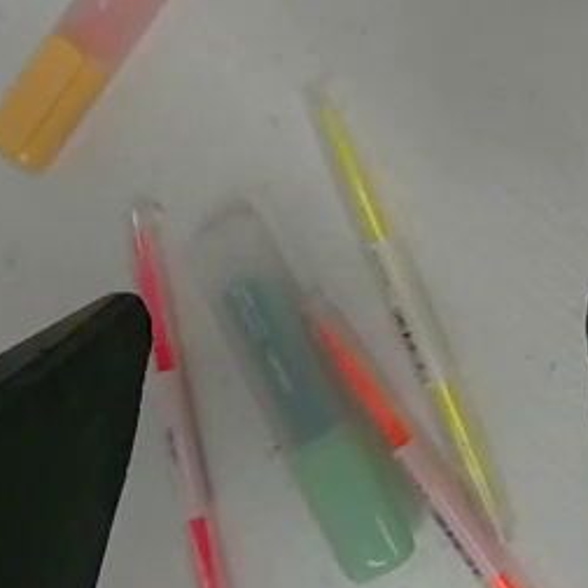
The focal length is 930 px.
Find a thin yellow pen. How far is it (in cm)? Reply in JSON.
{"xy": [407, 299], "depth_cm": 28.8}
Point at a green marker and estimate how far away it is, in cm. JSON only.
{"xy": [241, 271], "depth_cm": 29.7}
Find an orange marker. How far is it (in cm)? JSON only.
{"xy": [470, 533], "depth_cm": 28.5}
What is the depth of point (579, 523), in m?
0.279
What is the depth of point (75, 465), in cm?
11.7
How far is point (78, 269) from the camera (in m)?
0.307
